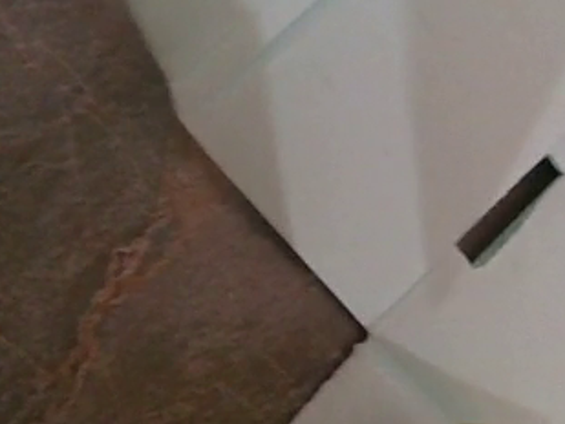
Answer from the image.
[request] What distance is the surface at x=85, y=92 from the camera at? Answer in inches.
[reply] Roughly 3.6 in.
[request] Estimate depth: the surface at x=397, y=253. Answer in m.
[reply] The surface at x=397, y=253 sits about 0.103 m away.
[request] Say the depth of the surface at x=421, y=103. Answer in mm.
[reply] Somewhere near 102 mm.
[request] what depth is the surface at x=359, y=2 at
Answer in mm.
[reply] Estimated at 99 mm.
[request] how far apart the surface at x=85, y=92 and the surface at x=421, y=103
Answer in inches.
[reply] ~1.8 in
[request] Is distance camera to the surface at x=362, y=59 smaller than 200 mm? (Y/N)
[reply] Y
